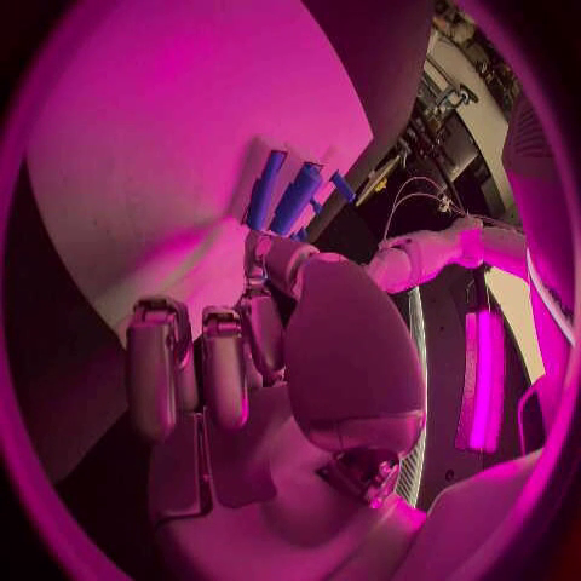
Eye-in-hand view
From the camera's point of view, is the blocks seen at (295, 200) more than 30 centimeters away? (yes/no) no
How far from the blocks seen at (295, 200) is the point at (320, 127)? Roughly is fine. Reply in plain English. Looks like 6 centimeters.
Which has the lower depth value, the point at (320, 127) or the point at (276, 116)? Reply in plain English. The point at (276, 116), it seems.
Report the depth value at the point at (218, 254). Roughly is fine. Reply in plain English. The point at (218, 254) sits about 16 centimeters away.
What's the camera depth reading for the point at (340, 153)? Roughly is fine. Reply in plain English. It's 19 centimeters away.
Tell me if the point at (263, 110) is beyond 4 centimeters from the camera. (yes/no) yes
